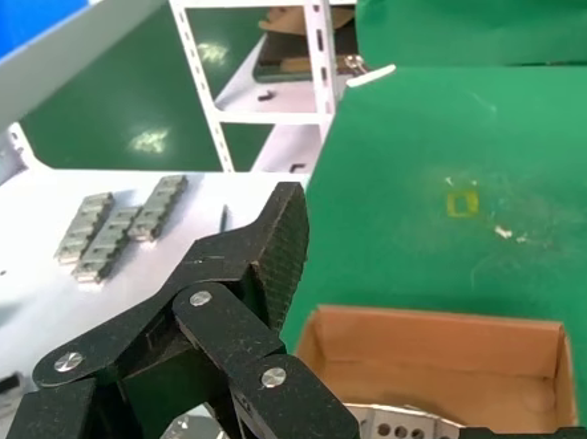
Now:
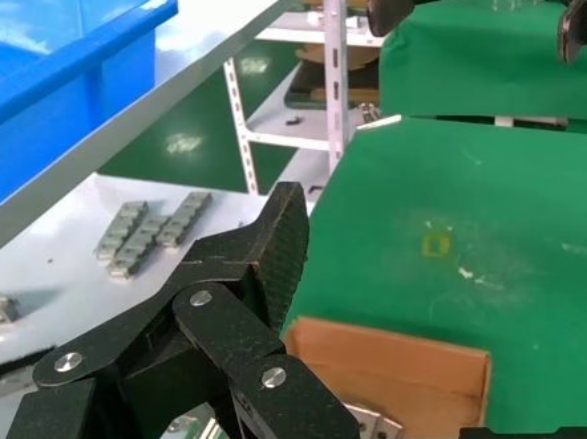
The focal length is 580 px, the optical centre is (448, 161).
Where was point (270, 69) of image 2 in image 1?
[231, 51]
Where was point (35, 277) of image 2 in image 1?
out of view
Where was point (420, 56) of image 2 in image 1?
[400, 8]
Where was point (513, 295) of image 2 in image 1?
[564, 251]
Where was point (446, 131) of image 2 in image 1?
[449, 78]
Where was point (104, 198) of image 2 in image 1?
[60, 193]
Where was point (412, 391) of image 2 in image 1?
[469, 381]
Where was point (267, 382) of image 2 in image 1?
on the gripper
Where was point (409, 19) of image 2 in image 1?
out of view
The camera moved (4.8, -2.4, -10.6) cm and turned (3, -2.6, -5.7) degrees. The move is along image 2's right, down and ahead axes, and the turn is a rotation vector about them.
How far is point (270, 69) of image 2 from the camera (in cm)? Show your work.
Same point in image 1: (231, 51)
Lens distortion: small
Corrected for the turn = (231, 51) rotated by (-3, 2.6, 5.7) degrees = (272, 64)
Disparity in y = 64 − 69 = -5 px, too small to triangulate
Depth by eye ≈ 278.1 cm
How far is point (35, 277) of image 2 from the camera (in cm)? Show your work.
Same point in image 1: out of view, so can't triangulate
Depth by eye ≈ 75.9 cm
